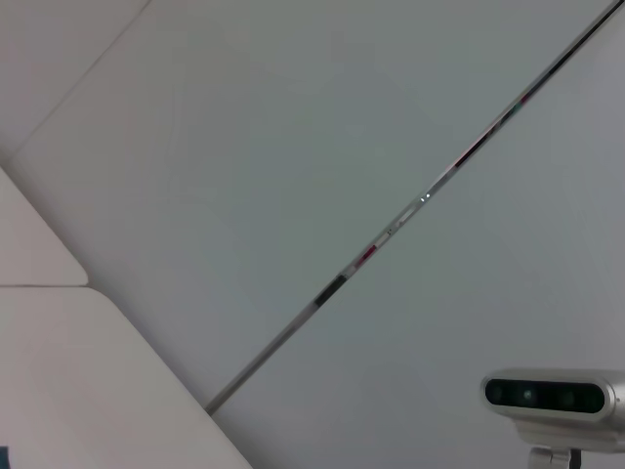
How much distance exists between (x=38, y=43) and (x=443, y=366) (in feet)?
1.97

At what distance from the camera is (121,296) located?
0.68m

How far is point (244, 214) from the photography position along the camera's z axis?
656mm

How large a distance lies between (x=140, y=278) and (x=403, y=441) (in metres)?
0.34

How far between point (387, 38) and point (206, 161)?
0.24 meters

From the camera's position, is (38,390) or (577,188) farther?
(577,188)

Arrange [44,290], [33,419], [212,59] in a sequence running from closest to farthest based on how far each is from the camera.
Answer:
[33,419]
[44,290]
[212,59]

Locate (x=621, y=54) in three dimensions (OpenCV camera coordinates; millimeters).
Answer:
(307, -180, 585)

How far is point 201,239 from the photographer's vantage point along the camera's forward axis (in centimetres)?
66.5

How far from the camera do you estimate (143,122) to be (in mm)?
688

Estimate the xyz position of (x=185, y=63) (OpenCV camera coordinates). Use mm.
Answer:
(-138, -200, 681)

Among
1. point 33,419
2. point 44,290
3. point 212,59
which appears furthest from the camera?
point 212,59

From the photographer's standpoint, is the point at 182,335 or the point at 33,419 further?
the point at 182,335

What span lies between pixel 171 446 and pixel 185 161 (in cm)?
30.7

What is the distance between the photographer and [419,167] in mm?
619

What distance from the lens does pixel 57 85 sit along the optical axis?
2.346 ft

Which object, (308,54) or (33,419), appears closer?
(33,419)

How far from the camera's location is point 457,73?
616mm

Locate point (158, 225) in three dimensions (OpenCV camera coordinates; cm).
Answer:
(-16.8, -1.5, 67.7)

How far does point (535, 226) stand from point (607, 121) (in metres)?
0.12

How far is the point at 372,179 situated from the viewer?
62.8 centimetres

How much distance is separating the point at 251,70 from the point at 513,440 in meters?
0.47

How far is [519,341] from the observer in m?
0.59
